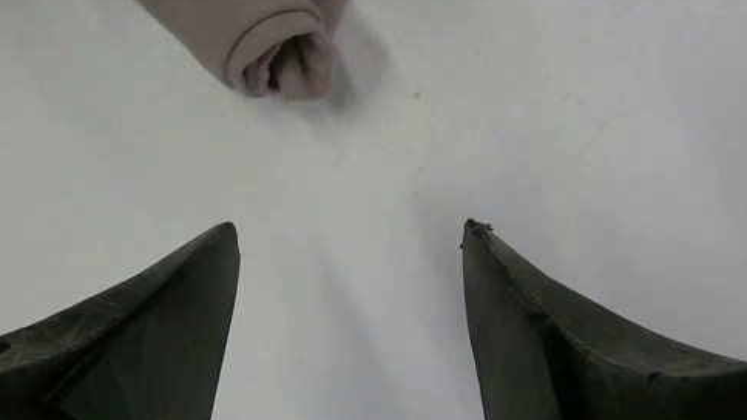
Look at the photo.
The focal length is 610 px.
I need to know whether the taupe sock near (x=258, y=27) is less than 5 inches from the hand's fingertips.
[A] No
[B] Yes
B
